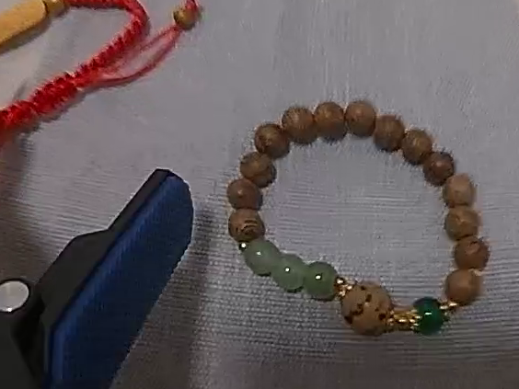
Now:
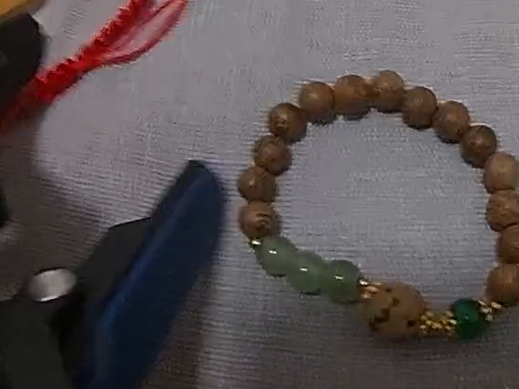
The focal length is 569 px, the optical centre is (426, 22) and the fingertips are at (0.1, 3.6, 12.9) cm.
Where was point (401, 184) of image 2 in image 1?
[372, 198]
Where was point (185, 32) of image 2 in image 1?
[179, 61]
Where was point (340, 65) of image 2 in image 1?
[319, 93]
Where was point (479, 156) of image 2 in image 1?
[440, 176]
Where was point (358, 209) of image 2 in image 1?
[334, 219]
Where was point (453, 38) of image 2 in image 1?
[419, 71]
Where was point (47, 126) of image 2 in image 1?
[47, 141]
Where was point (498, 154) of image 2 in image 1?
[456, 175]
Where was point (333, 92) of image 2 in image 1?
[313, 116]
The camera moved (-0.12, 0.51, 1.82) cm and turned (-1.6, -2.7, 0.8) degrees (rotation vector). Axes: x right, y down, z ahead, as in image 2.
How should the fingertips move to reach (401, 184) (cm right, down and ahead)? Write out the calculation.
Match in image 1: (372, 198)
Lens distortion: small
Without the rotation = (372, 198) rotated by (1.6, 2.7, -0.8) degrees = (402, 181)
Shift in y = 181 - 184 = -3 px, too small to triangulate
Depth by eye ≈ 11.5 cm
Right of the camera = (x - centre x) · depth / focal length = (401 - 426) · 11.5 / 569 = -0.5 cm
Down from the camera = (y - centre y) · depth / focal length = (184 - 22) · 11.5 / 569 = 3.3 cm
Offset = (right, down, depth) - fingertips = (-0.5, 3.3, 11.5) - (0.1, 3.6, 12.9) = (-0.6, -0.3, -1.4) cm
Would closing now pinch that exact spot? yes
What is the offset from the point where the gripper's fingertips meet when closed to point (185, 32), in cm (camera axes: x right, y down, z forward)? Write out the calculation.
Match in image 1: (179, 61)
Lens distortion: too large to triangulate
Depth by eye ≈ 13.8 cm
Right of the camera ≈ -6.2 cm
Down from the camera ≈ 0.3 cm
Offset = (right, down, depth) - fingertips = (-6.2, 0.3, 13.8) - (0.1, 3.6, 12.9) = (-6.3, -3.3, 0.9) cm
Would closing now pinch that exact spot? no
